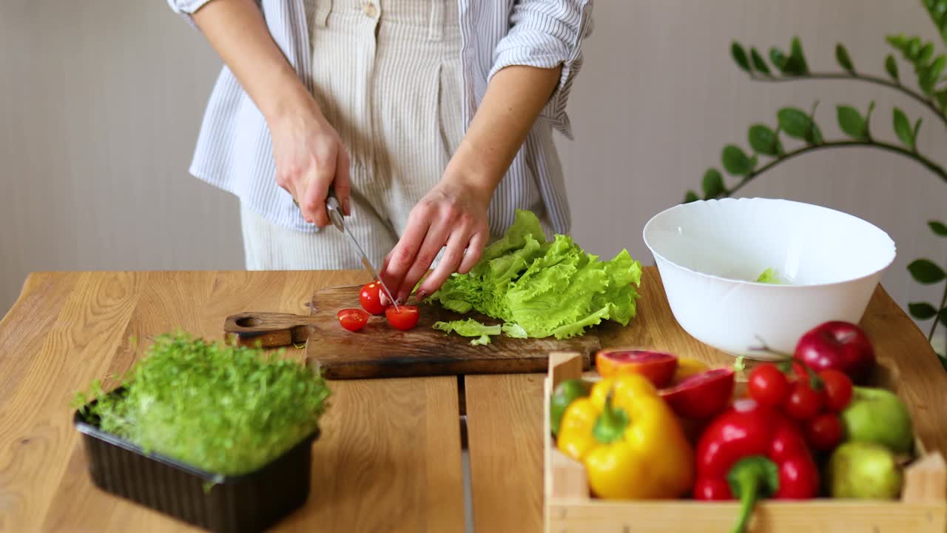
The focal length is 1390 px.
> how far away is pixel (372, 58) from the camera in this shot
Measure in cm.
Roughly 166.1 cm from the viewpoint.
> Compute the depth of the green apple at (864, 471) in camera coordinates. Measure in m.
Roughly 1.048 m.
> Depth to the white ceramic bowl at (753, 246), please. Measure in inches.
Somewhere near 60.3 in.
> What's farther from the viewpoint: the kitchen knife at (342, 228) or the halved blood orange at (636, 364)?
The kitchen knife sits farther back.
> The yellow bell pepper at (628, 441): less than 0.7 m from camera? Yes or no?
No.
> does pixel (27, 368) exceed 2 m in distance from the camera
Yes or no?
No.
